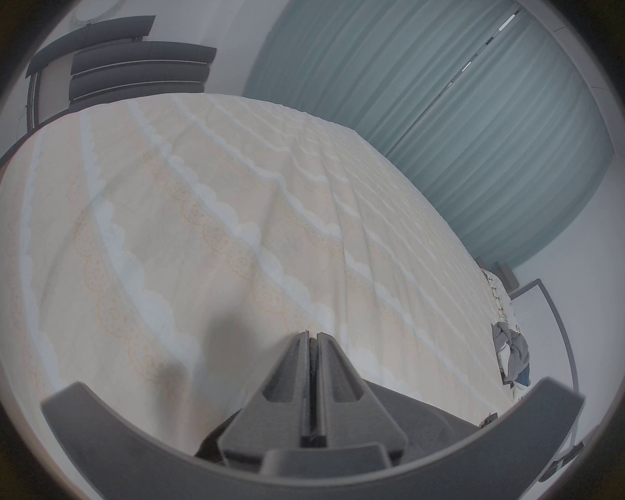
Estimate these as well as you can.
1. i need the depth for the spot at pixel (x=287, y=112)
16.6 inches
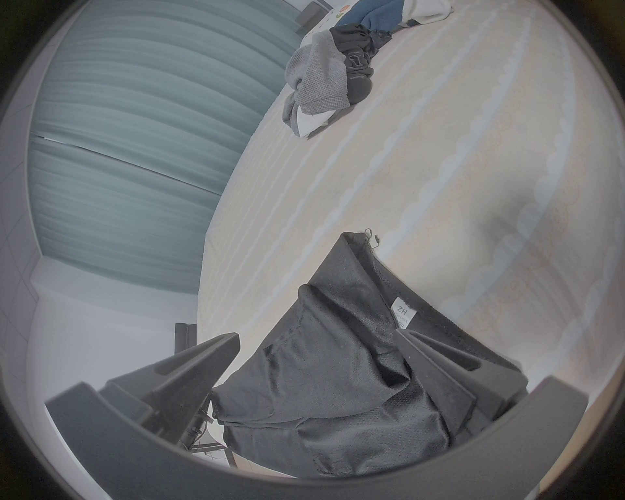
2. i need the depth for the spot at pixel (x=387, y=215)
5.9 inches
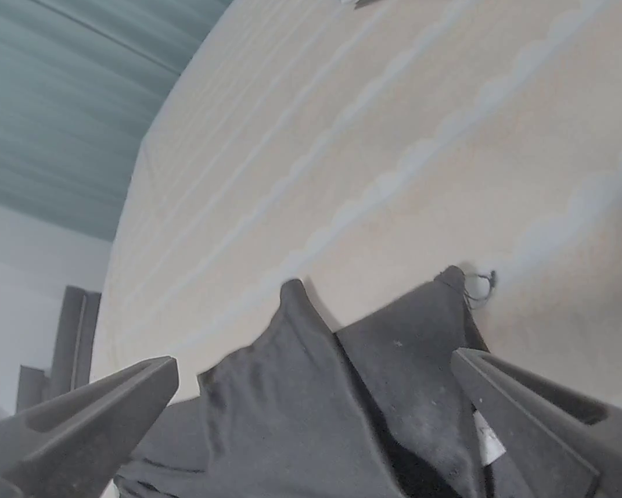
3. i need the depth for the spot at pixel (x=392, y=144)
7.0 inches
